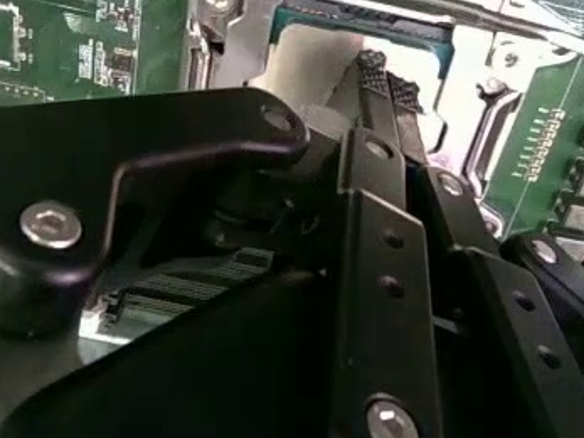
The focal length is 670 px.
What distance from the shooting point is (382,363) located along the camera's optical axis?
71 mm

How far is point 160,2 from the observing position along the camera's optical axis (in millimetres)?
158

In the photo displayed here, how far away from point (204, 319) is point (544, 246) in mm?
70

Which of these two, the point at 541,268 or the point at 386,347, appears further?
the point at 541,268

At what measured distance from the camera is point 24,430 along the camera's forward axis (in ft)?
0.192

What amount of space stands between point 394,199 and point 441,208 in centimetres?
1.3

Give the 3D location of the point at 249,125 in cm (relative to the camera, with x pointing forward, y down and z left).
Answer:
(10.6, -1.5, 0.7)

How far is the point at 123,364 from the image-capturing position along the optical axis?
0.068 m

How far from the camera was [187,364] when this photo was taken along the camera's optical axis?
0.233 feet

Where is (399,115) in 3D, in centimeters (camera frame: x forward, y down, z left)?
(14.6, -2.3, -2.4)

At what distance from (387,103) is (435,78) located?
1.7 centimetres

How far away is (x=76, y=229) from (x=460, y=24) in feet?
0.352

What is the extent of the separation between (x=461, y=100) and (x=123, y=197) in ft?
0.325

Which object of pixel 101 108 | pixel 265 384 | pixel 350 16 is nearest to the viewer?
pixel 265 384

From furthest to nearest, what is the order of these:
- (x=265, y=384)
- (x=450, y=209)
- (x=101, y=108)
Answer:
1. (x=450, y=209)
2. (x=101, y=108)
3. (x=265, y=384)

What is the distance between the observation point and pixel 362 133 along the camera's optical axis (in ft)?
0.395

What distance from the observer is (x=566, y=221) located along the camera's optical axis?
0.176 m

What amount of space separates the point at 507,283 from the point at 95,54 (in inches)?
4.72

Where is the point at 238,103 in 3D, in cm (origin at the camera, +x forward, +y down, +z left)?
(11.1, -1.9, 0.9)

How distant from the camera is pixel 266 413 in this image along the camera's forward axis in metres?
0.069

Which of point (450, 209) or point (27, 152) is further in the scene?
point (450, 209)

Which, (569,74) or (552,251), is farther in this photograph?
(569,74)

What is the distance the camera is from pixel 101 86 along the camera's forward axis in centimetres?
17.5
